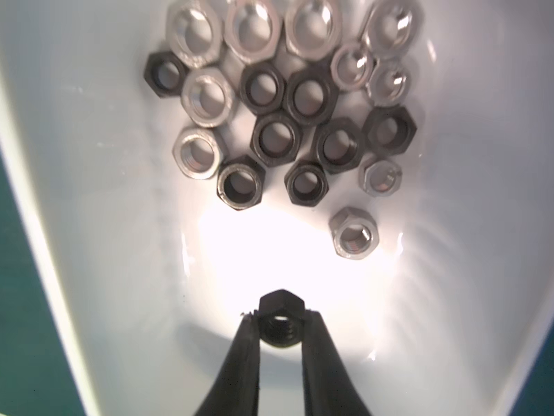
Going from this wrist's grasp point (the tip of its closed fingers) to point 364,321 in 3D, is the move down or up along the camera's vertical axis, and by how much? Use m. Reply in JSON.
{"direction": "down", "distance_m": 0.022}

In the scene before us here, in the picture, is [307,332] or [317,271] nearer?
[307,332]

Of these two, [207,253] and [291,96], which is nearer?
[291,96]

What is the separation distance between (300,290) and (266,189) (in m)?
0.07

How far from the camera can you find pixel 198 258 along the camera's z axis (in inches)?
5.68

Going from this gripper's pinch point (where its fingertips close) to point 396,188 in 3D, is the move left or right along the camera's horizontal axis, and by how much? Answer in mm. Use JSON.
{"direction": "right", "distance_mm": 65}

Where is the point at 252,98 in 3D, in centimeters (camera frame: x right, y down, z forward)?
(-1.2, -4.9, 11.1)

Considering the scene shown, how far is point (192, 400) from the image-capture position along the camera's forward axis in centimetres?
14.4

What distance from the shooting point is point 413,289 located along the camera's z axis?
142mm

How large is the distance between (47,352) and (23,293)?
0.162 ft

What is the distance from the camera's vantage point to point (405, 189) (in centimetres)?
12.9

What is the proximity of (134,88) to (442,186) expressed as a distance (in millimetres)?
161

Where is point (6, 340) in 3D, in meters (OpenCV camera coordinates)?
(-0.204, 0.093, 0.171)

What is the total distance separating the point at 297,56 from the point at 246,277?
117mm

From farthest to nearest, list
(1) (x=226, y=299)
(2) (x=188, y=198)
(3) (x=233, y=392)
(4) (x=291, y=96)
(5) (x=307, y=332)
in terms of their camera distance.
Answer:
(1) (x=226, y=299), (2) (x=188, y=198), (4) (x=291, y=96), (5) (x=307, y=332), (3) (x=233, y=392)

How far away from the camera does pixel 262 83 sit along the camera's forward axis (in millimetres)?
111

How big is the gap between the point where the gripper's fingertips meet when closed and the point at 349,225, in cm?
6.4

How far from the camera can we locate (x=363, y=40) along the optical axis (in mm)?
104

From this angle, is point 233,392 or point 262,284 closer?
point 233,392

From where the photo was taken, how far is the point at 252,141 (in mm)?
113

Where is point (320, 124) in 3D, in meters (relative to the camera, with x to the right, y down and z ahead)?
(0.021, -0.038, 0.115)

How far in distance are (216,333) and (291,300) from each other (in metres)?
0.10

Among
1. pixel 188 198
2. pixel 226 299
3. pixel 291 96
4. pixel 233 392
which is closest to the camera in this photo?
pixel 233 392

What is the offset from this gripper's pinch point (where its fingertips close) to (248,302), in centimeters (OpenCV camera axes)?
(-1.7, 0.9, 5.9)

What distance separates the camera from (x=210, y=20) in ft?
0.32

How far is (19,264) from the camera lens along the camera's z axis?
0.15 m

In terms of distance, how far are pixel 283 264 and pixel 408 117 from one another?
0.327 feet
